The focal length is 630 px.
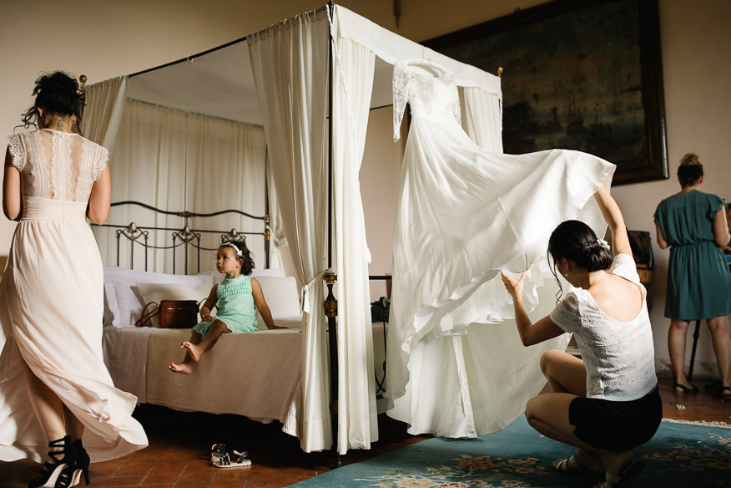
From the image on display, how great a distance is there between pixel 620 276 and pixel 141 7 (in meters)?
4.72

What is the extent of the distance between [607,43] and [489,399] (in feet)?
13.5

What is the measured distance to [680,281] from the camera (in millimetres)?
4763

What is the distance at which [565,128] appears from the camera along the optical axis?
6286 millimetres

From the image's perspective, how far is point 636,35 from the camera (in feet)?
19.0

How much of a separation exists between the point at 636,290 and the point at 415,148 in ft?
4.58

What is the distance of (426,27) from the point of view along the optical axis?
756cm

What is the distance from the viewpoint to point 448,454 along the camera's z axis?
3.16 m

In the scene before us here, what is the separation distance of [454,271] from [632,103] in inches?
147

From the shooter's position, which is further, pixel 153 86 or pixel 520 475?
pixel 153 86

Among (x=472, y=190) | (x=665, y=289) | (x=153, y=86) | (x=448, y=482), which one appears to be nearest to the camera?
(x=448, y=482)

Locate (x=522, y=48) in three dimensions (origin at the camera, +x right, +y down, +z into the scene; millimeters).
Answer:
(1662, -2058, 6613)

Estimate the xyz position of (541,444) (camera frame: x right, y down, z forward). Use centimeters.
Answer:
(94, 107, 332)

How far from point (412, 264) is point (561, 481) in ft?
4.03

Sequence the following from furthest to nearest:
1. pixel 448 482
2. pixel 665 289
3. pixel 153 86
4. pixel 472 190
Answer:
pixel 665 289 → pixel 153 86 → pixel 472 190 → pixel 448 482

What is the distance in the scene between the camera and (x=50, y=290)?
108 inches

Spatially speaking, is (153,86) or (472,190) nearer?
(472,190)

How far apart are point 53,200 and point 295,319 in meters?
2.17

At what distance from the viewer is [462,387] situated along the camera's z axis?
11.1ft

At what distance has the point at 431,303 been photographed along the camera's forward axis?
306 cm

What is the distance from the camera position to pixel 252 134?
584cm

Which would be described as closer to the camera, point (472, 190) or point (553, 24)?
point (472, 190)

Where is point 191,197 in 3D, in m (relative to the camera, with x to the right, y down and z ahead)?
(-1.53, -0.41, 5.50)
